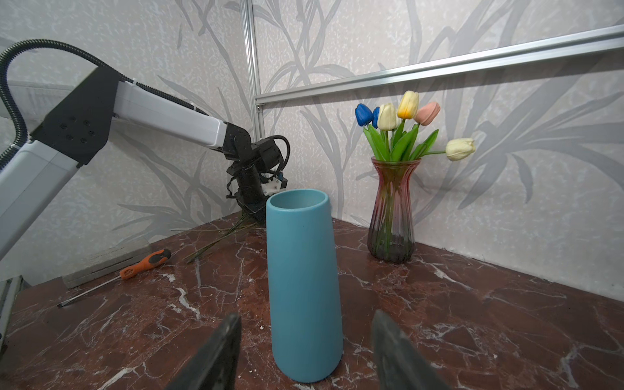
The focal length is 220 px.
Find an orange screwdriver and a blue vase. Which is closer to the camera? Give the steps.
Orange screwdriver: pixel (154, 259), depth ≈ 52.3 cm
Blue vase: pixel (304, 294), depth ≈ 24.3 cm
Depths: 24.3 < 52.3
Closer to the camera: blue vase
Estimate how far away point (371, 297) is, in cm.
40.4
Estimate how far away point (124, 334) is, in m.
0.359
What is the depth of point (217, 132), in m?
0.447
